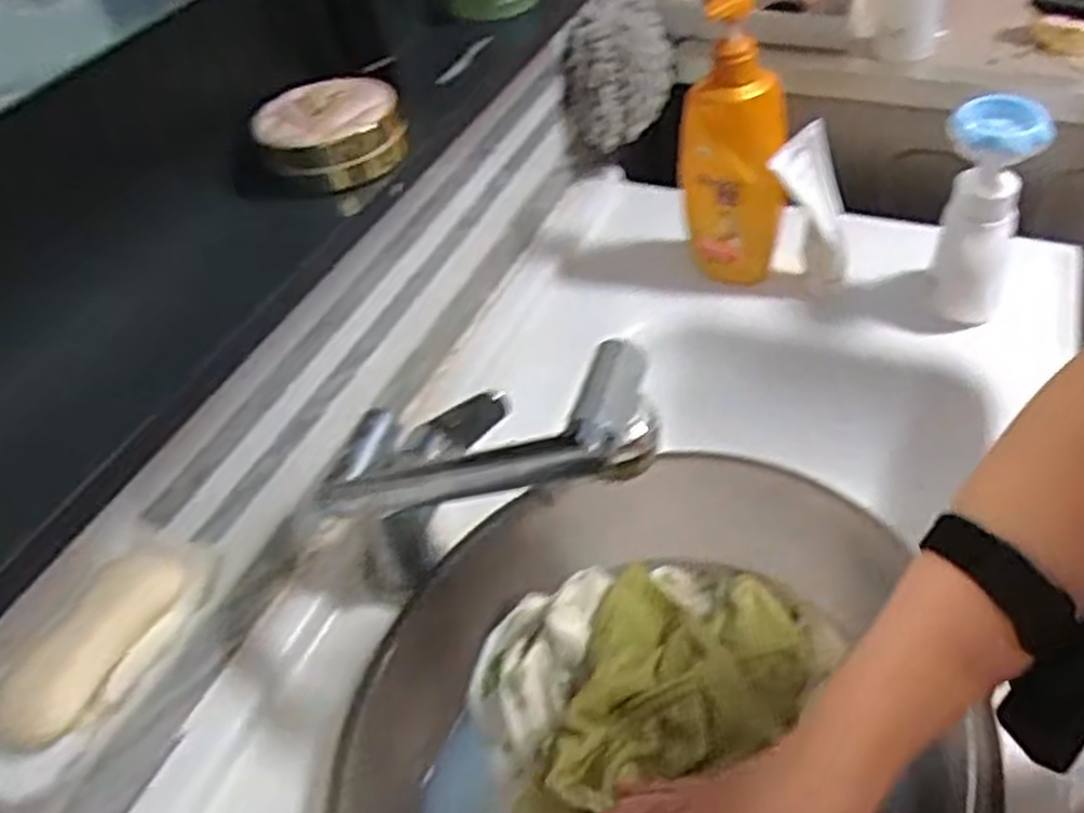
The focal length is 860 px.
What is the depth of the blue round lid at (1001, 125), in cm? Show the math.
Opposite edges: (946, 129), (1056, 129)
Real size: about 8.7 cm
Size in the image = 1056 - 946 = 110 px
Distance = focal length * real size / size in the image = 860 * 8.7 / 110 = 68.0 cm
